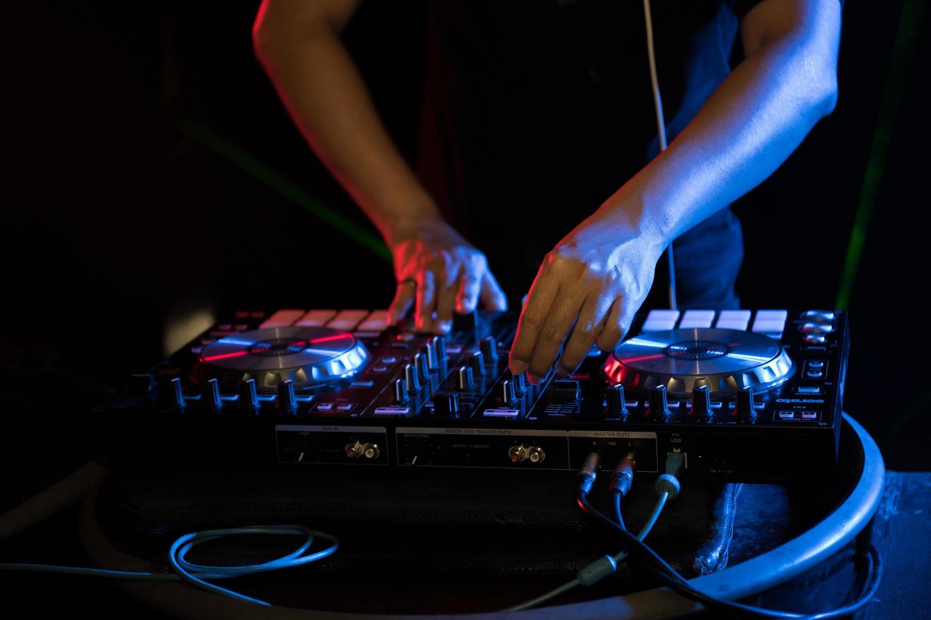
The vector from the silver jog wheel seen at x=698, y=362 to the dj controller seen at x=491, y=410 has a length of 159 millimeters.
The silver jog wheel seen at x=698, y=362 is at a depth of 993 millimeters.
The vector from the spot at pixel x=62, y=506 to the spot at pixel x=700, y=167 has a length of 581 millimeters.
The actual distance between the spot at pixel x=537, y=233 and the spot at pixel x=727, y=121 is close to 406 millimeters.
